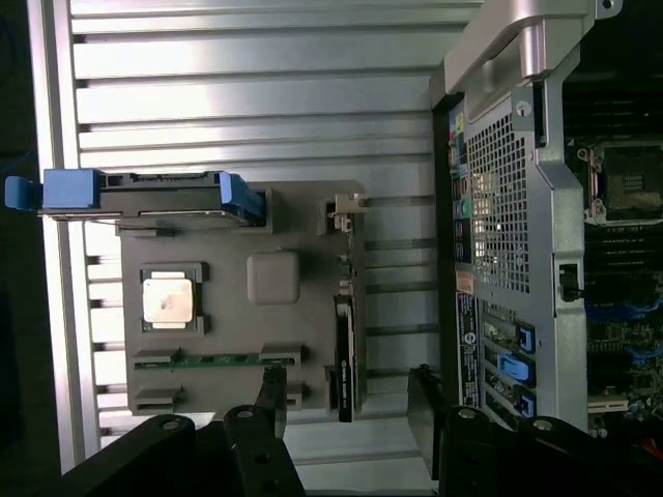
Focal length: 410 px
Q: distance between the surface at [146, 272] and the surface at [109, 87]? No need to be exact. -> 17 centimetres.
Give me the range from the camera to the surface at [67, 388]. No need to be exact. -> 37 centimetres.
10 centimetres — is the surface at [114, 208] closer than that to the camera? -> No.
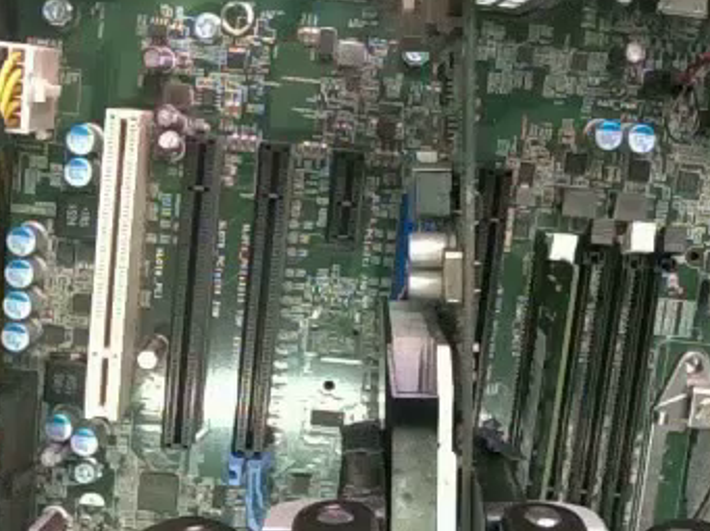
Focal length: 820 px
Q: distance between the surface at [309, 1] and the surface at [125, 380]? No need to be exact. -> 12 centimetres.
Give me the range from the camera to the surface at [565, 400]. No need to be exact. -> 24 centimetres.
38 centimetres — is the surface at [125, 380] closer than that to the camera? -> Yes.
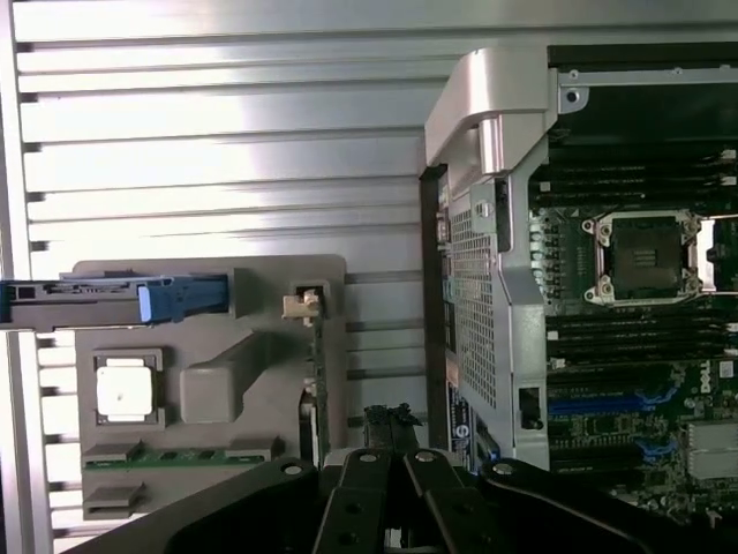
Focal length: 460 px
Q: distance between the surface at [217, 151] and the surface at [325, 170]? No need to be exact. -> 9 centimetres.
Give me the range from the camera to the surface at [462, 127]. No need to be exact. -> 23 centimetres.
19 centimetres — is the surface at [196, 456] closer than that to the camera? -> No.
